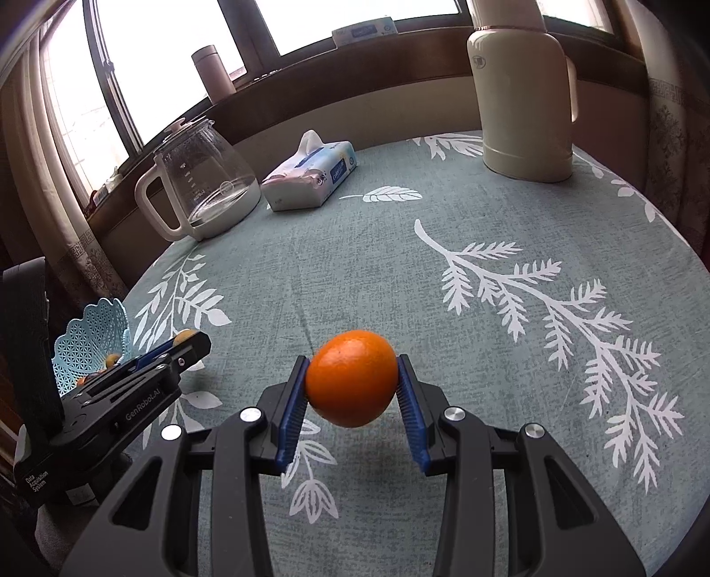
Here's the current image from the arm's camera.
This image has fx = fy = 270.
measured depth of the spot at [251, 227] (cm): 35.7
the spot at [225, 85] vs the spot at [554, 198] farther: spot at [225, 85]
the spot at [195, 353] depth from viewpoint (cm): 16.6
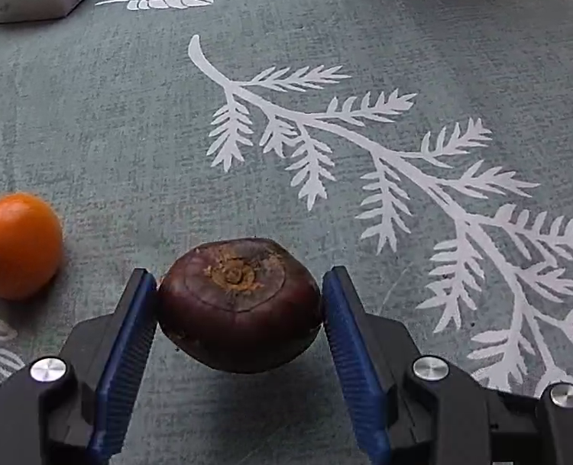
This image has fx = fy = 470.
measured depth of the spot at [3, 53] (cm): 28.2
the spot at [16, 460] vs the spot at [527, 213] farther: spot at [527, 213]
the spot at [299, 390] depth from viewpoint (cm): 13.7
